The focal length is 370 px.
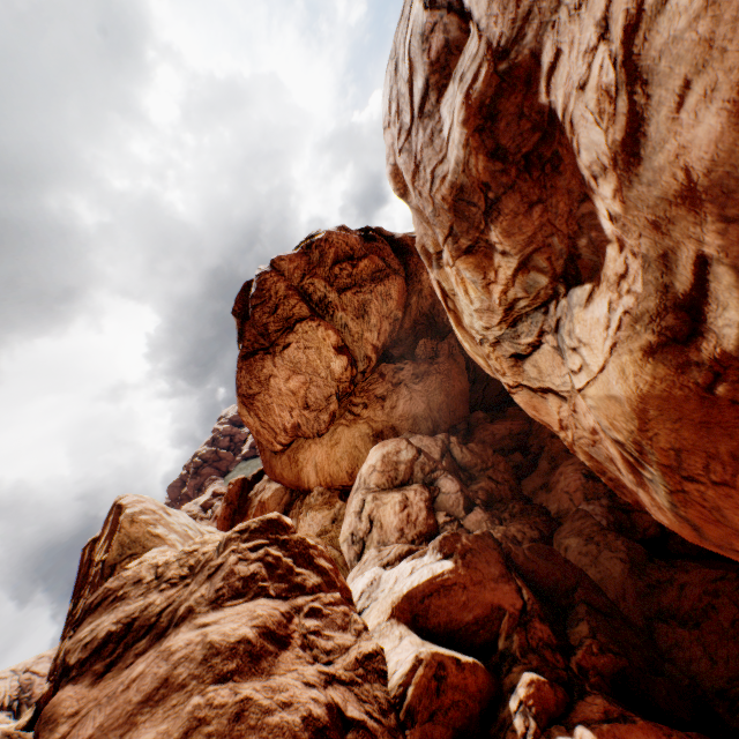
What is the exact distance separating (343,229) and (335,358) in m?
12.9

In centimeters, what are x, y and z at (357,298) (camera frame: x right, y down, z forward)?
(-105, -613, 3191)

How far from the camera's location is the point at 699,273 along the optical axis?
576 centimetres

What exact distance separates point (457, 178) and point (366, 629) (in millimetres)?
16788

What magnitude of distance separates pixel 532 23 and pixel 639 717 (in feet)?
59.0

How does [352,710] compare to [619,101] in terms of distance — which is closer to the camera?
[619,101]

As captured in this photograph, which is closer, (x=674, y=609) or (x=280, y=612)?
(x=280, y=612)

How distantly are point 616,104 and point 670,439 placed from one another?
5.93 m

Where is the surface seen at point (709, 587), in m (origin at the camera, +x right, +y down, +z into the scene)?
(15.03, 9.62, 16.33)

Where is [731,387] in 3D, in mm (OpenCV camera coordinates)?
(5828, 288, 5949)

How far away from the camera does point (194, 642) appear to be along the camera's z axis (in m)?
12.8

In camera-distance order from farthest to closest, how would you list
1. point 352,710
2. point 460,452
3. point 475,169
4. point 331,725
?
point 460,452 > point 352,710 > point 331,725 > point 475,169

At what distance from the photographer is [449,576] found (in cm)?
1471

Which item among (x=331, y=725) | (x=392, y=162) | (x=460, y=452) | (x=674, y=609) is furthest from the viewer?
(x=460, y=452)

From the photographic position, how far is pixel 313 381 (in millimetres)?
32906

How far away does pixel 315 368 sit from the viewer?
32156mm

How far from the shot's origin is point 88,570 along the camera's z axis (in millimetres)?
31328

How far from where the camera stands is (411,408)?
121ft

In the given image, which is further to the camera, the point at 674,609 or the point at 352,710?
the point at 674,609

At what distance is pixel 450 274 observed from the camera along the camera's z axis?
15.9m

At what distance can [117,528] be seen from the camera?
98.1ft

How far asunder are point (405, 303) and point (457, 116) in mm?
25240

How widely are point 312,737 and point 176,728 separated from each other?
3841mm
